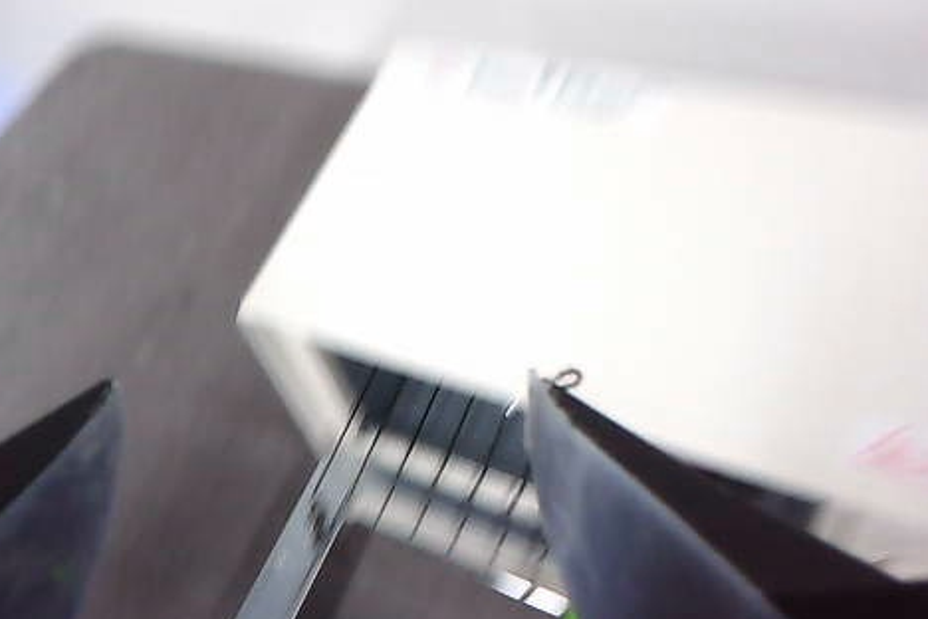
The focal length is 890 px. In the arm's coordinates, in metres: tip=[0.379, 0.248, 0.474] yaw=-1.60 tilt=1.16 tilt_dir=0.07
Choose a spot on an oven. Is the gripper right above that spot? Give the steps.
Oven: at (635, 235)
Spot straight below the gripper: below the image
Gap right in the image ≈ 0.104 m
Gap up in the image ≈ 0.234 m
Image right, in the arm's axes = (cos(yaw), sin(yaw)) = (cos(-1.60), sin(-1.60)) = (-0.029, -1.000)
Image up, in the arm's axes = (-sin(yaw), cos(yaw)) = (1.000, -0.029)
Move = gap right × image right + gap up × image up = 0.104 × (-0.029, -1.000) + 0.234 × (1.000, -0.029) = (0.231, -0.111) m
Target = tip + move = (0.379, 0.248) + (0.231, -0.111) = (0.610, 0.137) m
Length of the move = √(0.231² + (-0.111)²) = 0.256 m
Lined up (within 0.02 m)? 0.256 ≥ 0.02, so no
